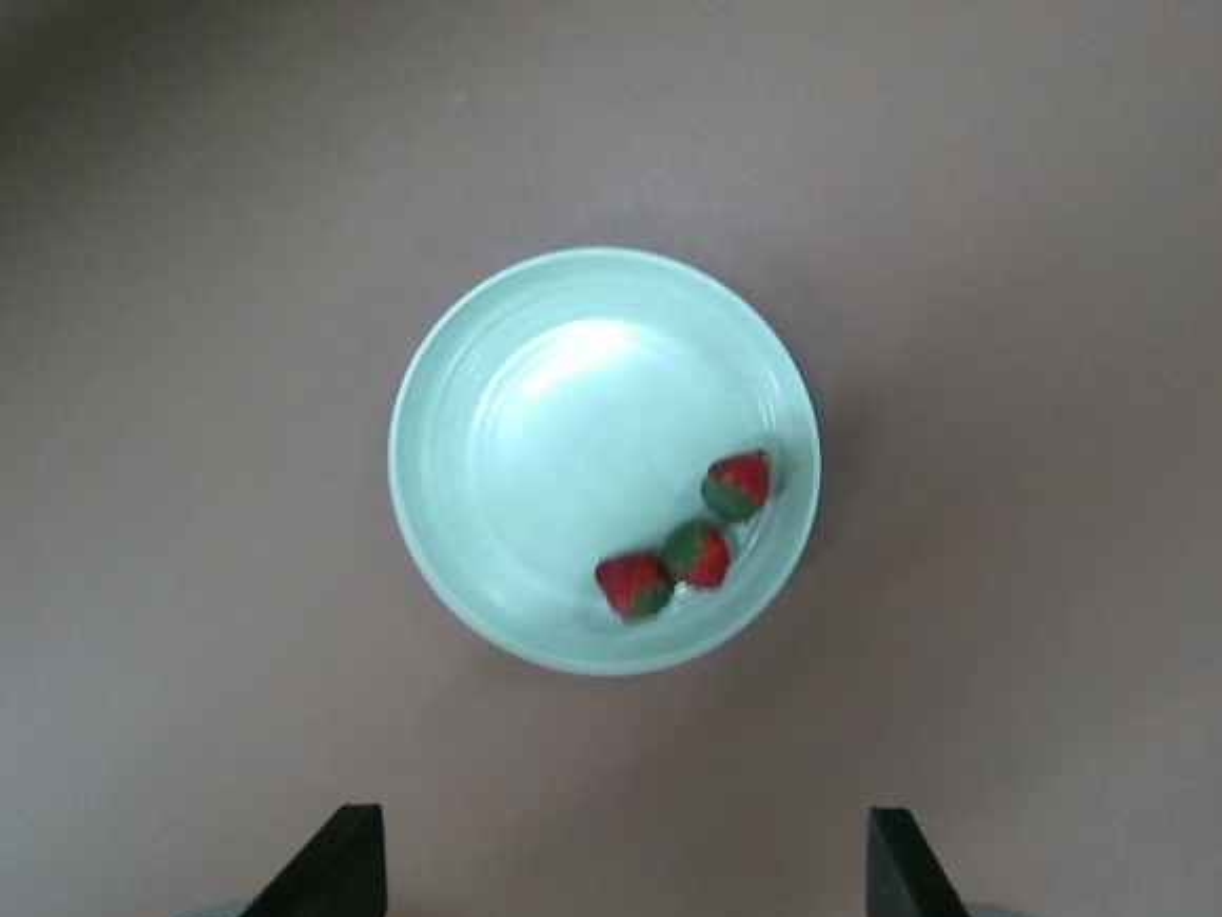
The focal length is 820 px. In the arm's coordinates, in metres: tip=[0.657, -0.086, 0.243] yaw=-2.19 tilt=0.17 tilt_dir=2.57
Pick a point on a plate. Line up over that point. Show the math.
Plate: pixel (508, 422)
Where the gripper would land: (655, 517)
Offset right in the image ≈ -0.069 m
Offset up in the image ≈ 0.048 m
Image right, in the arm's axes = (cos(yaw), sin(yaw)) = (cos(-2.19), sin(-2.19)) = (-0.580, -0.814)
Image up, in the arm's axes = (-sin(yaw), cos(yaw)) = (0.814, -0.580)
Move = offset right · image right + offset up · image up = -0.069 · (-0.580, -0.814) + 0.048 · (0.814, -0.580) = (0.079, 0.028) m
Goal = tip + move = (0.657, -0.086) + (0.079, 0.028) = (0.736, -0.058) m
Distance to move = √(0.079² + 0.028²) = 0.084 m
Lined up to begin with (within 0.02 m)? 0.084 ≥ 0.02, so no
